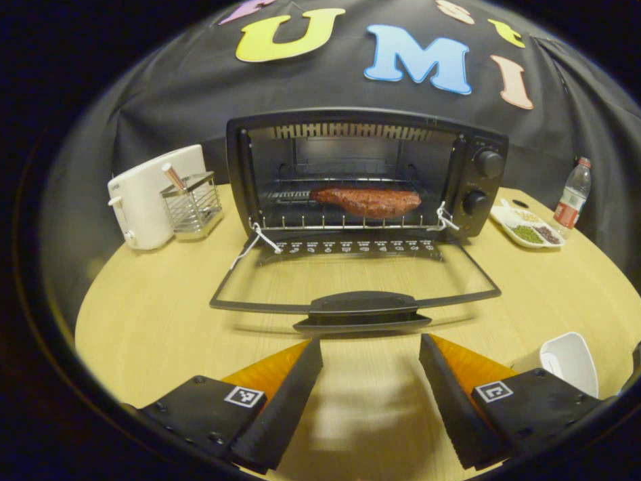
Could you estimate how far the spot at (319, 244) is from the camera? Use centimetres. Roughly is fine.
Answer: Approximately 31 centimetres
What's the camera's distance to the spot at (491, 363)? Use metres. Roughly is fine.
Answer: Approximately 0.07 metres
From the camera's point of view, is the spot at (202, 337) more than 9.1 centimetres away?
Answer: Yes
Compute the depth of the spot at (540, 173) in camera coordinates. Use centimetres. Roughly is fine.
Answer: Approximately 47 centimetres
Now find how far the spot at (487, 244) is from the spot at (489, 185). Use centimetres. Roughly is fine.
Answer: Approximately 13 centimetres
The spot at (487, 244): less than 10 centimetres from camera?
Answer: No
